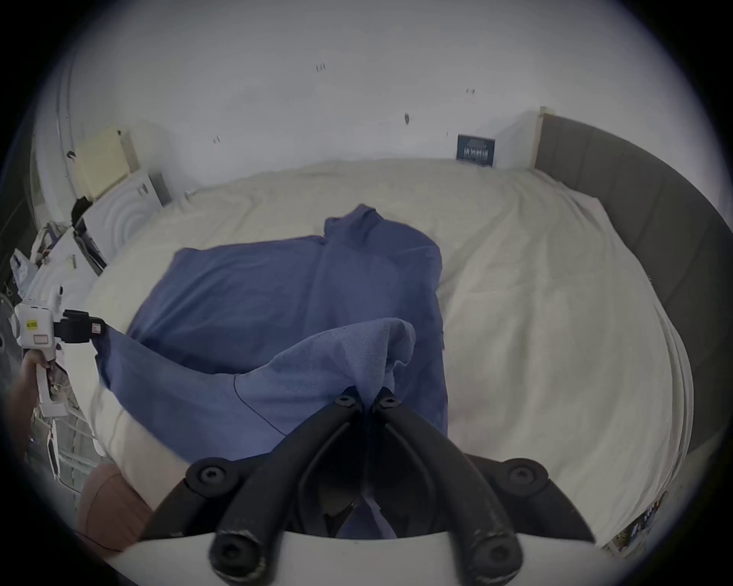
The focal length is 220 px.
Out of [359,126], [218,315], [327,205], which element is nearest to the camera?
[218,315]

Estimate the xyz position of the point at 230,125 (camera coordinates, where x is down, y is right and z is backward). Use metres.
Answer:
(-0.845, -0.683, -0.726)

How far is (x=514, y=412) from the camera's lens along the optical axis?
0.538 ft

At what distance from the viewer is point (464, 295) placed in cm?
26.4

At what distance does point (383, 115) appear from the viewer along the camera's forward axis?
70.5 centimetres

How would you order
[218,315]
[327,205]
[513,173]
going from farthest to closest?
[513,173] > [327,205] > [218,315]

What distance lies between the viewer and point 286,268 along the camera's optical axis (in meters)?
0.329

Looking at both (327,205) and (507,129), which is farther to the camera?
(507,129)

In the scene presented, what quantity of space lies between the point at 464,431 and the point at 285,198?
0.626m

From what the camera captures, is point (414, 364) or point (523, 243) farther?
point (523, 243)

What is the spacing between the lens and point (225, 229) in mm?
464

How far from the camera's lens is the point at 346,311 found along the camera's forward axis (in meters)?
0.252

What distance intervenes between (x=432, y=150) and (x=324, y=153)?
488 mm

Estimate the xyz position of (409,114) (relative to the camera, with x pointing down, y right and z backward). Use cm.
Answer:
(-74.3, 17.7, -68.7)

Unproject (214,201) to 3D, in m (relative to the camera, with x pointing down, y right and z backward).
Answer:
(-0.353, -0.584, -0.652)

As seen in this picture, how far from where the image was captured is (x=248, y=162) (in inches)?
34.69

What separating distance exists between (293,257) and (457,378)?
29.9cm

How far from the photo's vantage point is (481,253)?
0.311 m

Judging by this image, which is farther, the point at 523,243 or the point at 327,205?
the point at 327,205

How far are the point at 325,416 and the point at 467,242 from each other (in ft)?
1.130

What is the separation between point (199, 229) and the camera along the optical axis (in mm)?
498

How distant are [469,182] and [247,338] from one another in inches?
25.41

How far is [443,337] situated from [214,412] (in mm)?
264
